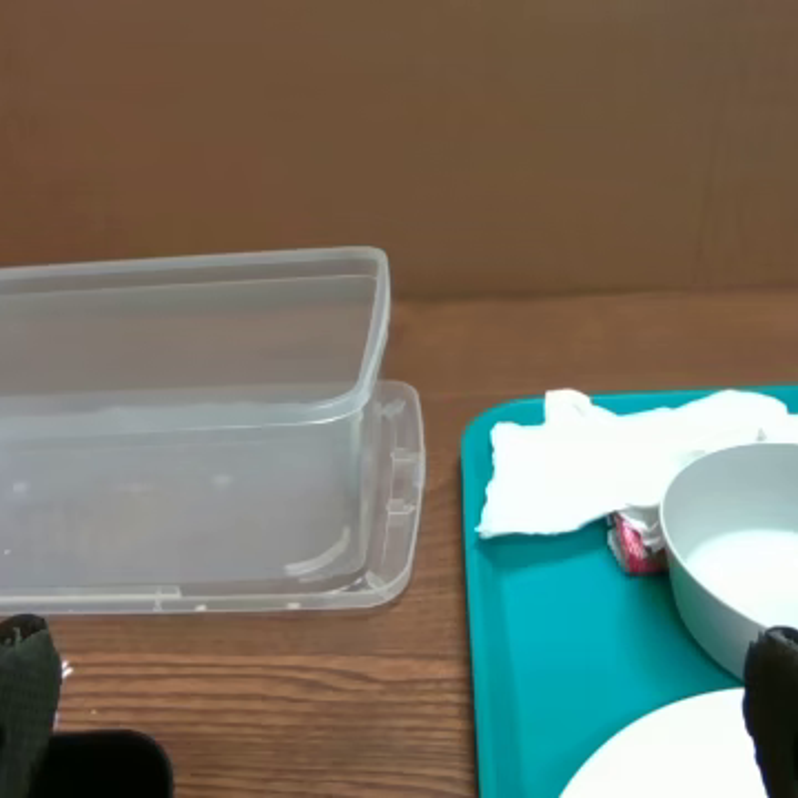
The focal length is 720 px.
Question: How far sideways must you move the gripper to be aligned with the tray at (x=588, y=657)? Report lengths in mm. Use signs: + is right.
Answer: 73

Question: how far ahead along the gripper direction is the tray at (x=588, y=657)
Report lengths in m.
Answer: 0.143

